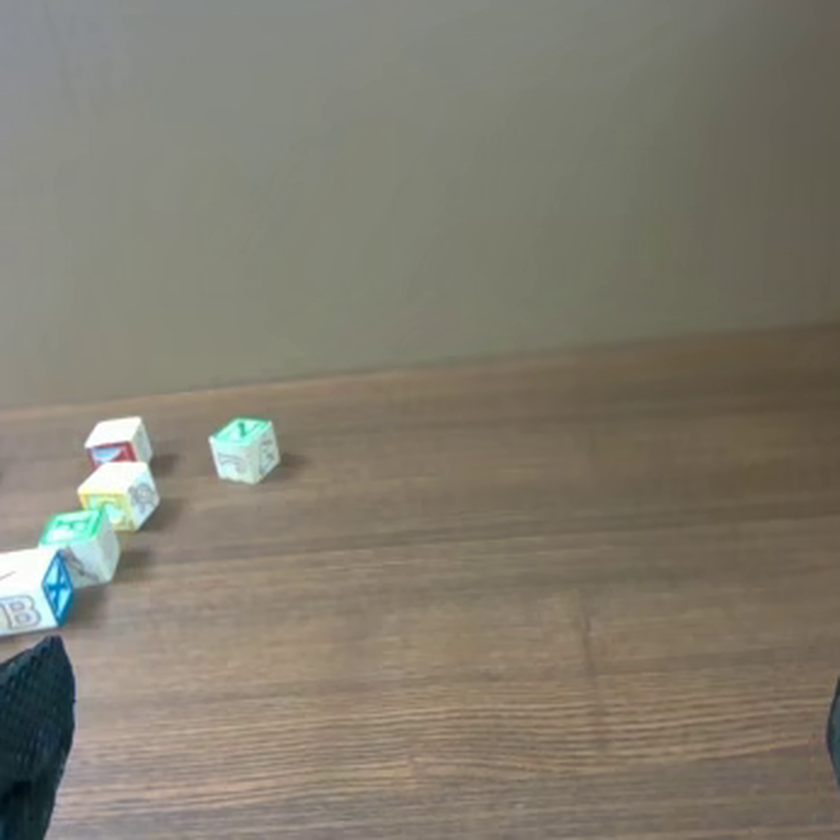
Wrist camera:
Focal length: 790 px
Query: To push the green-faced cube at pixel (x=248, y=456) away from the gripper, which side of it should your hand go on, left or right, as seen from the camera?
Result: right
Query: Would cropping away the right half of the photo leave the green-faced cube at pixel (x=248, y=456) in it?
Result: yes
